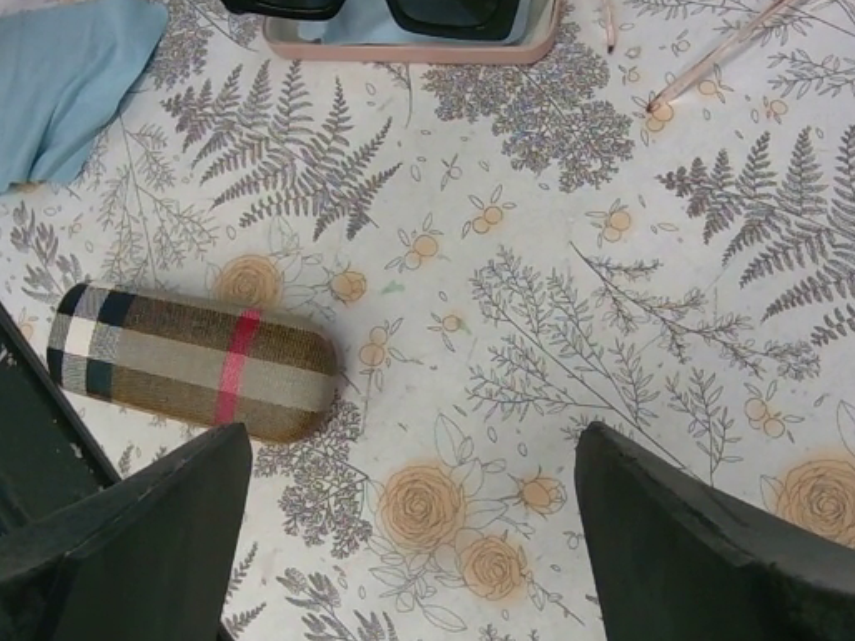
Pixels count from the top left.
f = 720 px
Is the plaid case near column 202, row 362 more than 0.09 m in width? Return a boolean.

False

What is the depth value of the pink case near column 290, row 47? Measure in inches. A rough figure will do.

About 16 in.

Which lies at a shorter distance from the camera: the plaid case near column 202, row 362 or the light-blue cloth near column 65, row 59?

The plaid case.

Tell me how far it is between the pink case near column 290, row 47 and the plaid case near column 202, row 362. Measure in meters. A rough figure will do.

About 0.19 m.

